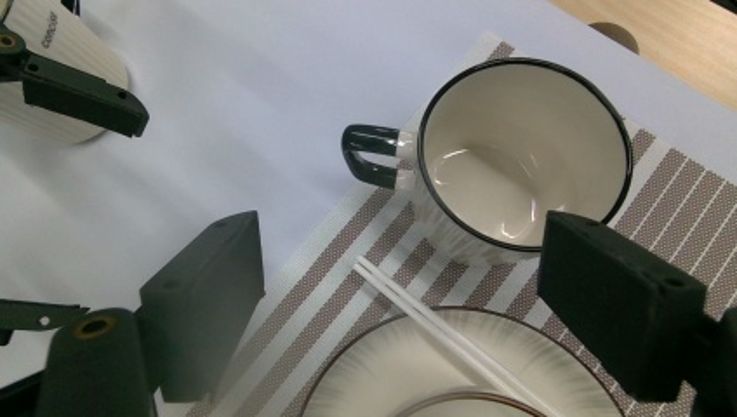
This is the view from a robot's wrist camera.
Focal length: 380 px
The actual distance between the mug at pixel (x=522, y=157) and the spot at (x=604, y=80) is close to 9.4 centimeters.
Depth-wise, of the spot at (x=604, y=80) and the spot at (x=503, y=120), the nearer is the spot at (x=503, y=120).
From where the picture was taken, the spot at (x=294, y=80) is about 28.5 centimeters away.
